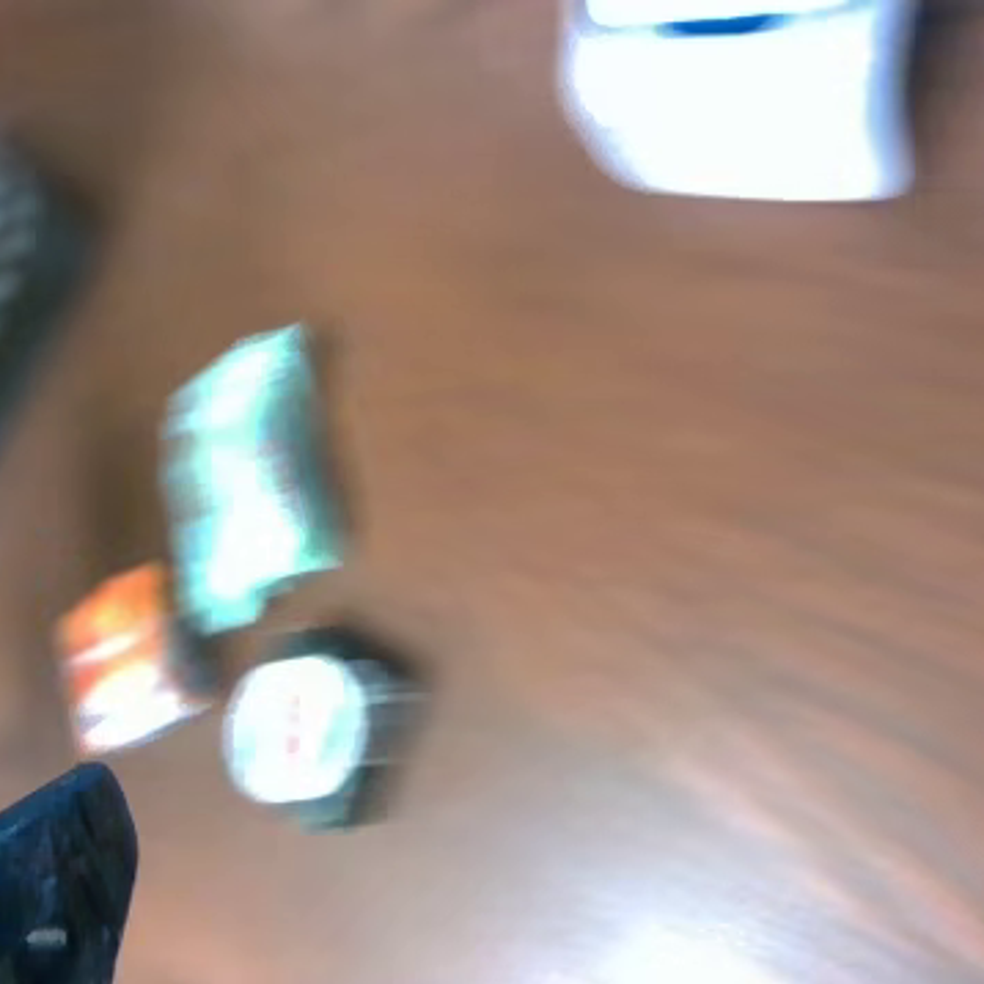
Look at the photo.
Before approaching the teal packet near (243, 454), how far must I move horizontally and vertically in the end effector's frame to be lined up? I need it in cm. left by 14.3, down by 8.1
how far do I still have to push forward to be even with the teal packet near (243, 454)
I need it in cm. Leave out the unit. 30.0
